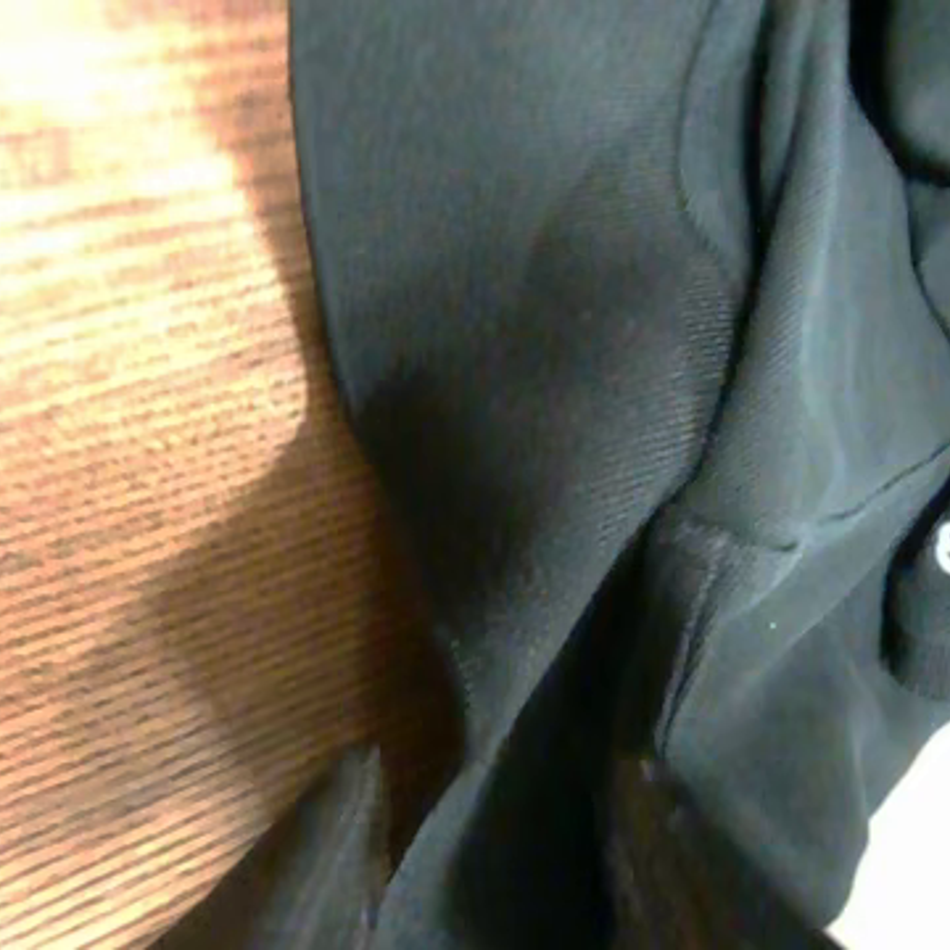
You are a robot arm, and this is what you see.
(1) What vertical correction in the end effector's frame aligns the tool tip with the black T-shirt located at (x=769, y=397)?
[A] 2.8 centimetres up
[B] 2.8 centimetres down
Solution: A
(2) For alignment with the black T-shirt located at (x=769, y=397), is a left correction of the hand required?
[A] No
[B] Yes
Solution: A
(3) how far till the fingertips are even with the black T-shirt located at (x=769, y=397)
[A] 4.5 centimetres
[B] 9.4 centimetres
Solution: A
